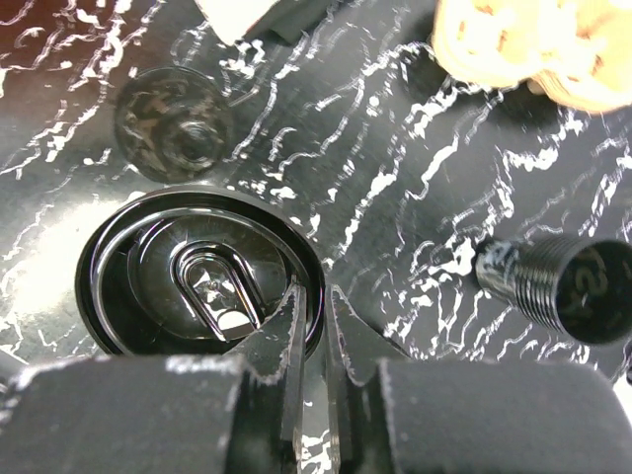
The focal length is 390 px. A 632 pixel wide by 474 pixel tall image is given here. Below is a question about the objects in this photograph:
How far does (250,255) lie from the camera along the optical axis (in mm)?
153

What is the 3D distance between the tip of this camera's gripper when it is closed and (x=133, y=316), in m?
0.072

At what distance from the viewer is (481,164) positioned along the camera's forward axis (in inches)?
16.62

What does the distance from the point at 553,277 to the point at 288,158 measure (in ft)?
0.848

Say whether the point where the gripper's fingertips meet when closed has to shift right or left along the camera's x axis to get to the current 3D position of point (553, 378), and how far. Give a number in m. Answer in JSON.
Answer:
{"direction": "right", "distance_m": 0.022}

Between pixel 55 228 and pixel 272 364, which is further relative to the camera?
pixel 55 228

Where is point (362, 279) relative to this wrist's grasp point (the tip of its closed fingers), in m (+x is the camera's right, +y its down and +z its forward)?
(0.048, 0.022, 0.265)

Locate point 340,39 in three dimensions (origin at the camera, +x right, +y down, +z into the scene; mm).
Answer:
(21, -206, 391)

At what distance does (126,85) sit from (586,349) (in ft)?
1.914

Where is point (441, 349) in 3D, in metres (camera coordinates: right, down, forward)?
(0.137, 0.121, 0.433)

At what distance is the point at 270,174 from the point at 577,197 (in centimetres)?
35.1

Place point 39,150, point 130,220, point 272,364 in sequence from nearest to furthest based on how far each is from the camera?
point 272,364 < point 130,220 < point 39,150

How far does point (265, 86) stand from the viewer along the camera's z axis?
0.385 metres

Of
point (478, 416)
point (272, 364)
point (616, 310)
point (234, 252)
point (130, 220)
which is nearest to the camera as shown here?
point (478, 416)

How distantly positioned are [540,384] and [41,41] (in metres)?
0.467

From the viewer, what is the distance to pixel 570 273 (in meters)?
0.364

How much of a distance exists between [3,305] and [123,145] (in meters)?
0.193

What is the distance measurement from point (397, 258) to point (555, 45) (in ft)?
0.807

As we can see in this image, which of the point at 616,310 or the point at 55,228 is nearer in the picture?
the point at 616,310

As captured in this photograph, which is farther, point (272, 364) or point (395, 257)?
point (395, 257)

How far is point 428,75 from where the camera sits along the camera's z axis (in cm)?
40.6

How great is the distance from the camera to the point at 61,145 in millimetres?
363

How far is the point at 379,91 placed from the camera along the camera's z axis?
0.400 metres

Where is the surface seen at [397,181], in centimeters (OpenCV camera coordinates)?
(8.2, -6.4, 41.1)

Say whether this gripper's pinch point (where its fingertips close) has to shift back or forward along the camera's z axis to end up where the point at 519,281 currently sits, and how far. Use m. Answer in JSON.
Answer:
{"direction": "forward", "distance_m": 0.182}

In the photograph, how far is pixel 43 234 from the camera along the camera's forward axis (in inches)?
14.47

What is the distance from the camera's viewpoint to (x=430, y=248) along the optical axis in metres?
0.422
